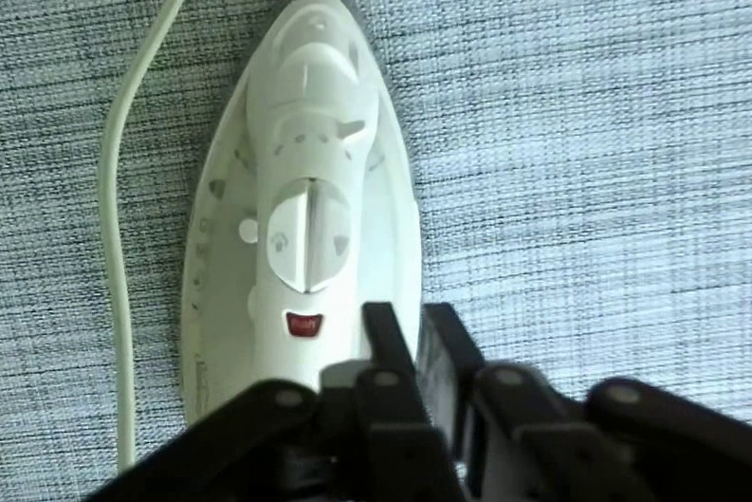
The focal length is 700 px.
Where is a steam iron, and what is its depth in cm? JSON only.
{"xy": [304, 225], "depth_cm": 21.1}
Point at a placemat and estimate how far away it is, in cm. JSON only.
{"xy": [582, 32], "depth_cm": 31.6}
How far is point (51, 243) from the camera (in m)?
0.35
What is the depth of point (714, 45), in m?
0.32
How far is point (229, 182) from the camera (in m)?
0.29
